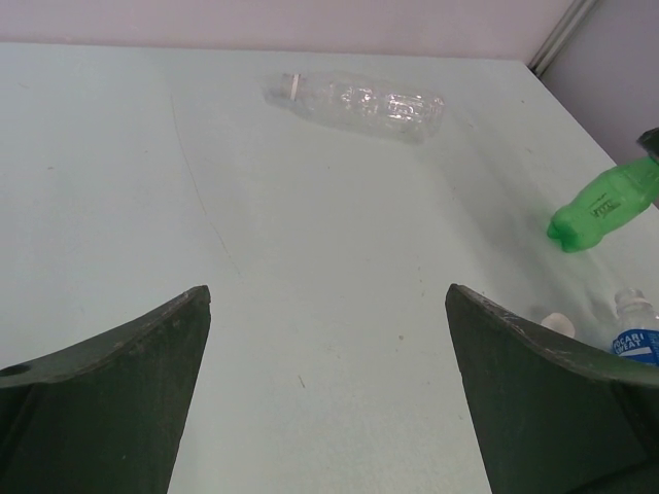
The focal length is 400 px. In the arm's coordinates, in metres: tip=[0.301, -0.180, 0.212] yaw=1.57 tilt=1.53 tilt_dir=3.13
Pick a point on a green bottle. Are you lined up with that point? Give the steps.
Green bottle: at (625, 189)
Going straight down, the gripper lands at: (263, 426)
Gap right in the image ≈ 0.348 m
Gap up in the image ≈ 0.230 m
Image right, in the arm's axes = (cos(yaw), sin(yaw)) = (cos(1.57), sin(1.57)) = (0.001, 1.000)
Image up, in the arm's axes = (-sin(yaw), cos(yaw)) = (-1.000, 0.001)
Move = gap right × image right + gap up × image up = 0.348 × (0.001, 1.000) + 0.230 × (-1.000, 0.001) = (-0.230, 0.348) m
Target = tip + move = (0.301, -0.180) + (-0.230, 0.348) = (0.071, 0.168) m
Distance to move = √((-0.230)² + 0.348²) = 0.417 m
Lined up (within 0.02 m)? 0.417 ≥ 0.02, so no
